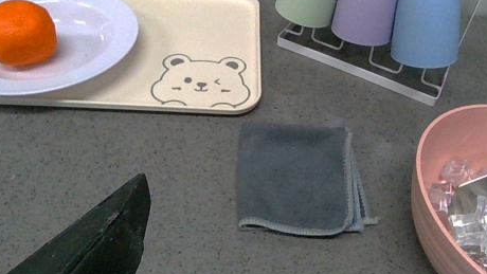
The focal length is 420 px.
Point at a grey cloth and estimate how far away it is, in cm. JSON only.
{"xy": [298, 179], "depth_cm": 41.0}
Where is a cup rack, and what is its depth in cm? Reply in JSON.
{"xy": [371, 64], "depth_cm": 57.5}
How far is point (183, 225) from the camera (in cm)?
36.8
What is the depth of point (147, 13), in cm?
63.3
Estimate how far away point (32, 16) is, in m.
0.472
